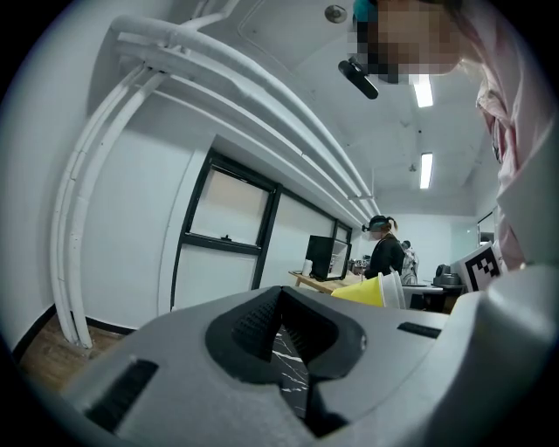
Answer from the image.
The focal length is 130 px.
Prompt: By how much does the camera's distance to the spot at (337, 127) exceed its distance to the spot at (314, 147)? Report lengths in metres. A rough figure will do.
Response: About 0.8 metres.

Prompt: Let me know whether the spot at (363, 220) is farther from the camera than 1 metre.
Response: Yep.

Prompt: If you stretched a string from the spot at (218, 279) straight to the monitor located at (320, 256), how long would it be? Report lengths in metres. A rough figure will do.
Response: About 1.2 metres.

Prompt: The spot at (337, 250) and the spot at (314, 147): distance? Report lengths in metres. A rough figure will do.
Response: About 1.2 metres.

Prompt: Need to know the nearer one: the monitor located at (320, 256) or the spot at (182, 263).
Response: The spot at (182, 263).

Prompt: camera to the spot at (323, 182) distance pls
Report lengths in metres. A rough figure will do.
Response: About 1.8 metres.

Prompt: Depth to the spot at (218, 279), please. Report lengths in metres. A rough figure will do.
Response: About 1.3 metres.

